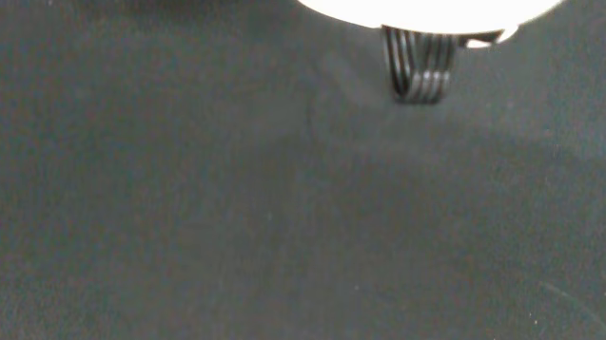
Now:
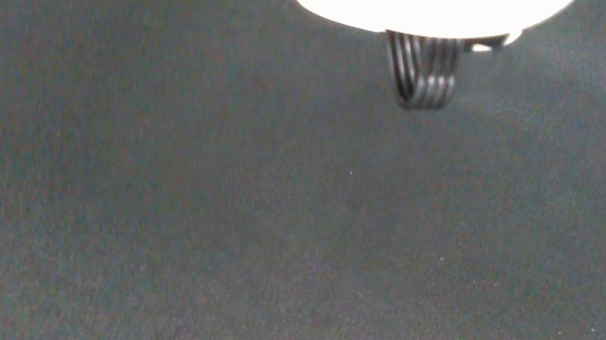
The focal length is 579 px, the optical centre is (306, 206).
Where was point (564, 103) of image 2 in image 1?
[448, 143]
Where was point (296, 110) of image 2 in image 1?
[217, 164]
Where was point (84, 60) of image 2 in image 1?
[20, 132]
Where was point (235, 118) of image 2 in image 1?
[162, 175]
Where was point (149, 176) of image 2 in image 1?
[85, 233]
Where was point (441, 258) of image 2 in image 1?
[355, 287]
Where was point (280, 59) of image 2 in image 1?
[200, 121]
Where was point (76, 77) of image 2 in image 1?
[14, 148]
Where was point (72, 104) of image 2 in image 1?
[11, 173]
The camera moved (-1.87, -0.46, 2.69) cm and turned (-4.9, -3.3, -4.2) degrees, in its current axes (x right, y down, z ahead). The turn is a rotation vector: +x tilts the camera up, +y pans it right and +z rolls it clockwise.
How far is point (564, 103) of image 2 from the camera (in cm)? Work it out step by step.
In image 1: (448, 143)
Lens distortion: small
Corrected for the turn = (448, 143) rotated by (4.9, 3.3, 4.2) degrees = (492, 103)
Shift in x = 492 - 564 = -72 px
Pixels from centre = 492 - 306 = 186 px
Depth = (focal length * move right - pixels from centre * move ahead) / shift = (579 * (-1.87) - 186 * 2.69) / (-72) = (-1082.73 - 500.34) / (-72) = -1583.07 / (-72) = 22.0 cm
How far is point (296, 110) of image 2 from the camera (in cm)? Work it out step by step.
In image 1: (217, 164)
Lens distortion: small
Corrected for the turn = (217, 164) rotated by (4.9, 3.3, 4.2) degrees = (255, 109)
Shift in x = 255 - 296 = -41 px
Pixels from centre = 255 - 306 = -51 px
Depth = (focal length * move right - pixels from centre * move ahead) / shift = (579 * (-1.87) - (-51) * 2.69) / (-41) = (-1082.73 - (-137.19)) / (-41) = -945.54 / (-41) = 23.1 cm
